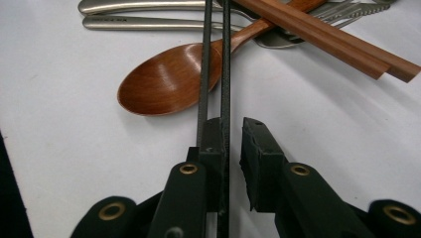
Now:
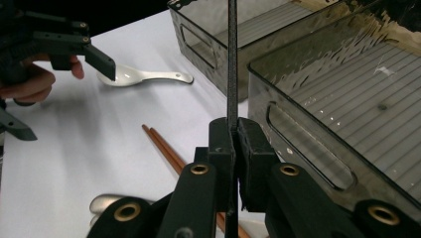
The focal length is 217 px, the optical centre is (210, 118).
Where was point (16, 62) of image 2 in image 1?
out of view
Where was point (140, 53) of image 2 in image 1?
out of view
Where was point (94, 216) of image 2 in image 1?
[86, 17]
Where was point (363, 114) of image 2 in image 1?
out of view
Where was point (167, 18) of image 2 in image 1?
out of view
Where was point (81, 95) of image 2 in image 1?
out of view
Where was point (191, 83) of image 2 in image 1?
out of view
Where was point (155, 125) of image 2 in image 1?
out of view
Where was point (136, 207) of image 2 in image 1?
on the gripper
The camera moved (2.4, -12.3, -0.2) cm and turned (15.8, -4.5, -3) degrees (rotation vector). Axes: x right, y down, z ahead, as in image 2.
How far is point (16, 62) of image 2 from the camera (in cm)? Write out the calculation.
Same point in image 1: out of view, so can't triangulate
Depth ≈ 21.6 cm
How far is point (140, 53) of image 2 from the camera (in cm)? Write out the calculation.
Same point in image 1: out of view, so can't triangulate
Depth ≈ 36.0 cm
